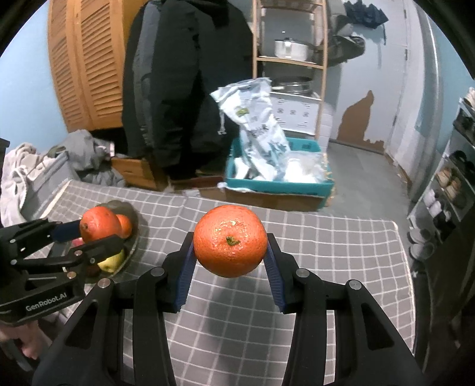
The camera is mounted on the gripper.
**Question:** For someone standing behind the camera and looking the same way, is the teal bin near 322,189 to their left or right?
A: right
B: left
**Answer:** A

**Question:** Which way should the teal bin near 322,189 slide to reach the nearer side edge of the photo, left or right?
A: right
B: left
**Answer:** A

